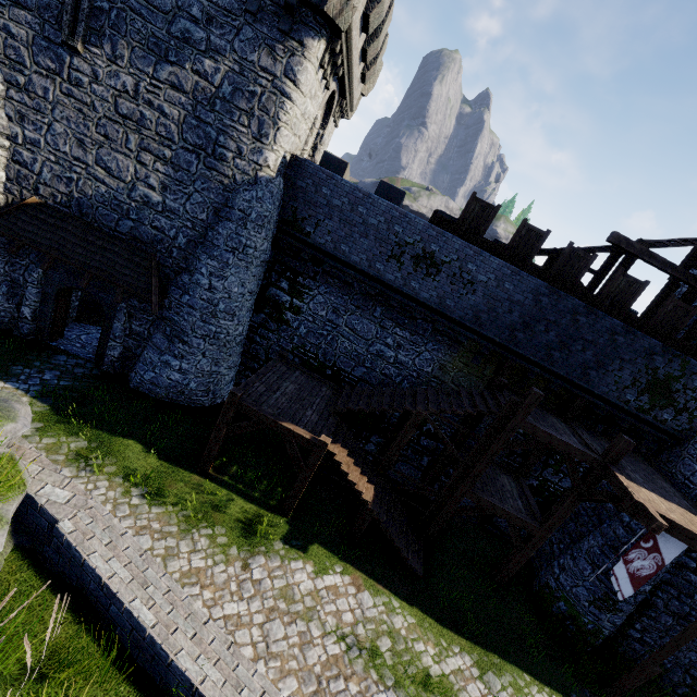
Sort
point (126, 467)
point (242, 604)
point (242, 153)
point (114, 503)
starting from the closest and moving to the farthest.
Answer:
point (242, 604)
point (114, 503)
point (126, 467)
point (242, 153)

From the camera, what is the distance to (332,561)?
10438mm

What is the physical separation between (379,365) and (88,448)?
34.1 ft

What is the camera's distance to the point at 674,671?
1183 centimetres

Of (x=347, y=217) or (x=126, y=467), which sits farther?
(x=347, y=217)

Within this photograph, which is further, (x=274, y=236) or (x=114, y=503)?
(x=274, y=236)

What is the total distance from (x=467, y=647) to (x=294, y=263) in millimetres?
14054

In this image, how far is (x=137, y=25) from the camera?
10.2 m

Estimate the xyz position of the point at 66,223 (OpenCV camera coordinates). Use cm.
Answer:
(-962, -426, 1191)

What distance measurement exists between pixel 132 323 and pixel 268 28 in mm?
10835

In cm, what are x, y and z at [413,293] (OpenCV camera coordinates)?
(247, -210, 1329)

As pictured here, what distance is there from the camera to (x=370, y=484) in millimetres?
11484

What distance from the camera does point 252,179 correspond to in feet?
38.0

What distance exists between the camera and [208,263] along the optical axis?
39.8ft

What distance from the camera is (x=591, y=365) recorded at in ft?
42.2

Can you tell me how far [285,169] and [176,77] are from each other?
4.03 meters

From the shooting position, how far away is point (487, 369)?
14.1 m

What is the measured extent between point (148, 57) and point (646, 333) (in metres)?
19.3

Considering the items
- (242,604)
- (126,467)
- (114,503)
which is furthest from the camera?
(126,467)

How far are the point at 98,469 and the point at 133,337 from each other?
549 centimetres

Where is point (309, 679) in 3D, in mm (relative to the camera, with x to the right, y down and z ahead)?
(-855, 7310, 7707)

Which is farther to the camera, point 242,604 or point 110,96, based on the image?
point 110,96

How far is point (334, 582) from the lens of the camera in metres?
9.91
